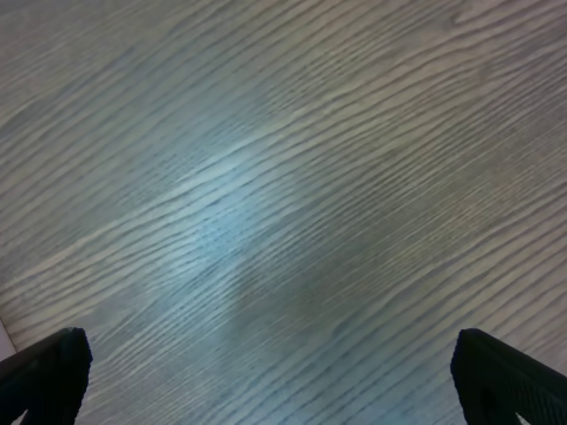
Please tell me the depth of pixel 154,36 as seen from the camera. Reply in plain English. The camera depth at pixel 154,36 is 32.0 cm.
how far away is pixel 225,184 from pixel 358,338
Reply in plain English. Measured point to point, pixel 358,338 and pixel 225,184 are 16.4 cm apart.
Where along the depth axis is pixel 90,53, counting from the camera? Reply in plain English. In camera coordinates, pixel 90,53 has a depth of 31.6 cm.
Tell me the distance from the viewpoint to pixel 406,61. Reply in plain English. Pixel 406,61 is at a depth of 33.0 cm.
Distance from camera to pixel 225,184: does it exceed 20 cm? Yes.
